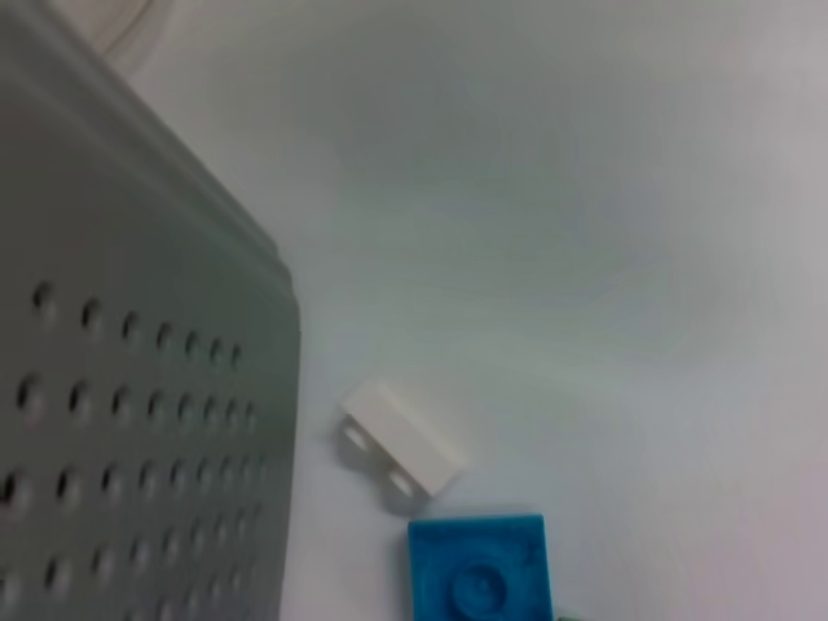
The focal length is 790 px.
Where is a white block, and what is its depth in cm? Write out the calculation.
Pixel: (423, 456)
Edge pixels: (358, 391), (449, 481)
Size in pixels = sqrt((449 - 358)^2 + (481 - 391)^2) = 128 px
Physical size ≈ 3.0 cm
Depth = focal length * physical size / size in pixels = 790 * 3.0 / 128 = 18.5 cm
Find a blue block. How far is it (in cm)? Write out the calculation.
Pixel: (479, 568)
Edge pixels: (411, 574), (548, 567)
Size in pixels = sqrt((548 - 411)^2 + (574 - 567)^2) = 137 px
Physical size ≈ 3.2 cm
Depth = focal length * physical size / size in pixels = 790 * 3.2 / 137 = 18.5 cm
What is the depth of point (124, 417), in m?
0.11
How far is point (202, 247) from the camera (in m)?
0.13
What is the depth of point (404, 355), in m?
0.20
